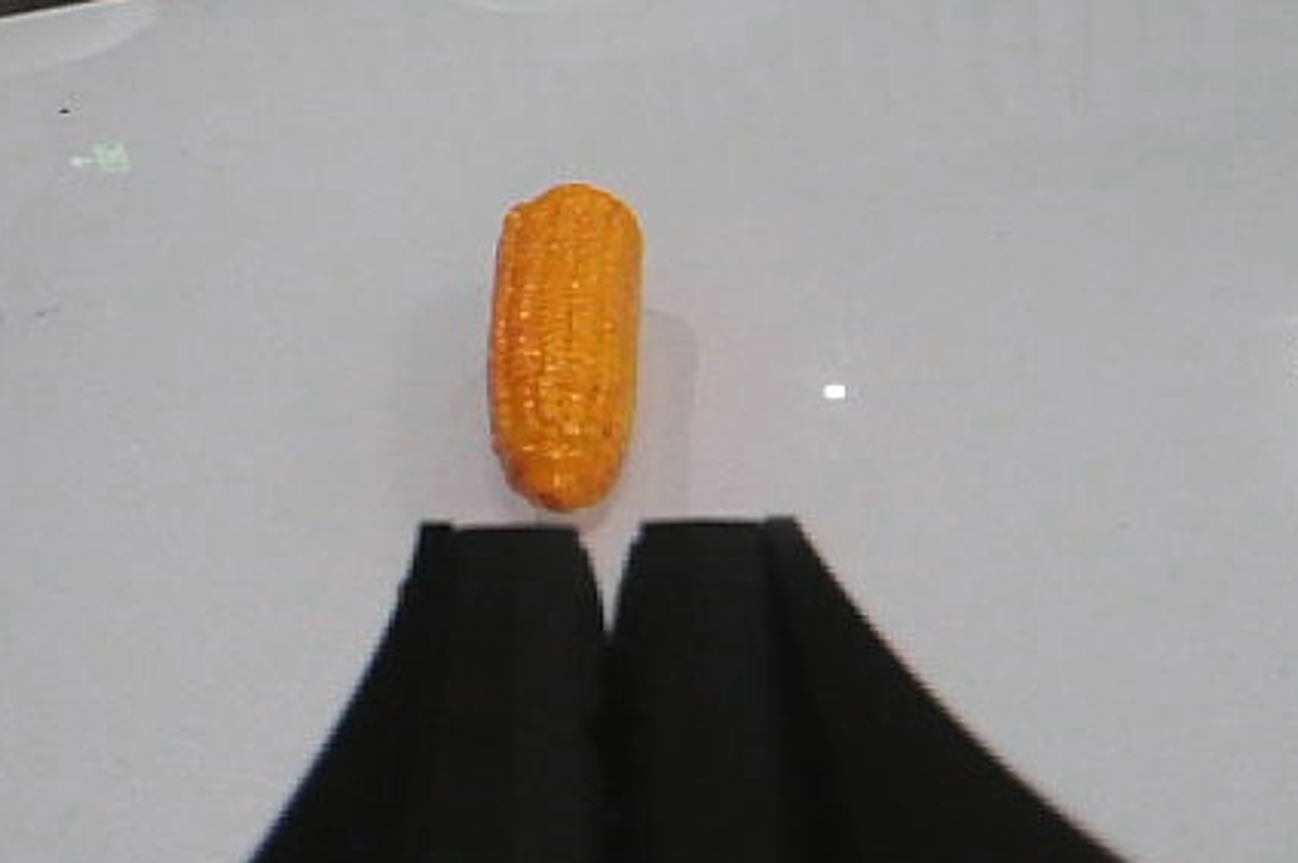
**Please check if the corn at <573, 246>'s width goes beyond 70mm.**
no

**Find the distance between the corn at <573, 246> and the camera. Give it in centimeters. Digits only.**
44.6

